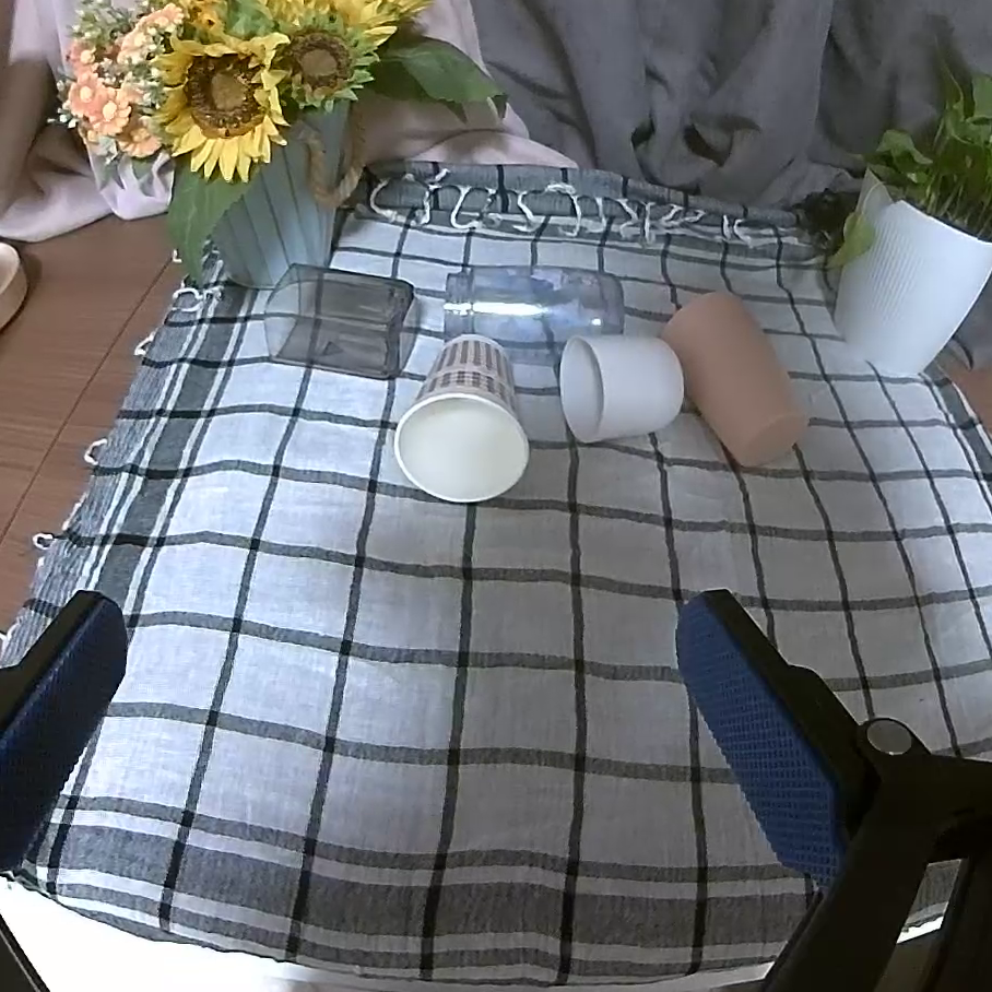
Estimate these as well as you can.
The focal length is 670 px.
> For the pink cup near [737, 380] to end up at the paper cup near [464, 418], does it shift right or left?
Left
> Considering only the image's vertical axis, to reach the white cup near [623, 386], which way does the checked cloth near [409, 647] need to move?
Up
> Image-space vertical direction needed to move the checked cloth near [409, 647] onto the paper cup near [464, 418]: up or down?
Up
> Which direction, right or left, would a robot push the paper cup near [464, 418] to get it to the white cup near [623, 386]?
Right
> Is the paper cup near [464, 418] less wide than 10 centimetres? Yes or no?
Yes
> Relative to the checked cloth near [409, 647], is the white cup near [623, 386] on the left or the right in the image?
Right
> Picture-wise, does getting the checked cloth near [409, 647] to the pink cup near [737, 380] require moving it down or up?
Up
